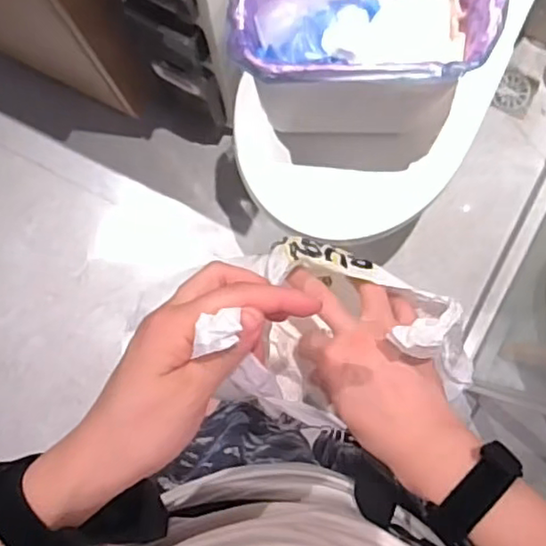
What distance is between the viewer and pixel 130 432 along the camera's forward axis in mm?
274

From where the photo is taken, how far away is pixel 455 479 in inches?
13.88

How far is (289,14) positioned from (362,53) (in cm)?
9.8

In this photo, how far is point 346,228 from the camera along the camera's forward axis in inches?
37.65

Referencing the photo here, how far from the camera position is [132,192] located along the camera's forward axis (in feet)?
4.645

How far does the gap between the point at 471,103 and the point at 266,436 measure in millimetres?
614

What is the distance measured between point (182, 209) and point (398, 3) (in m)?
0.814

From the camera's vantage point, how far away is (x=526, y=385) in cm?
135.1

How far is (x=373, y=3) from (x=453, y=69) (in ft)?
0.405

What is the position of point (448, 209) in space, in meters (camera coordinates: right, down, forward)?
(0.401, -0.143, 1.411)

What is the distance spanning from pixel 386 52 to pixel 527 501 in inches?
22.10

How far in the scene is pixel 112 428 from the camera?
27.6 cm

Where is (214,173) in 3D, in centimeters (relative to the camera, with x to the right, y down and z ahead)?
(-13.5, -22.5, 139.2)

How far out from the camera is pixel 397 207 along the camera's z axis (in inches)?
37.19

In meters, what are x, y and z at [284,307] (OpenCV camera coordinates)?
(0.006, 0.018, 0.311)

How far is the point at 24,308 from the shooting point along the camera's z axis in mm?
1370

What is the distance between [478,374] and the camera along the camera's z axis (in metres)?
1.326
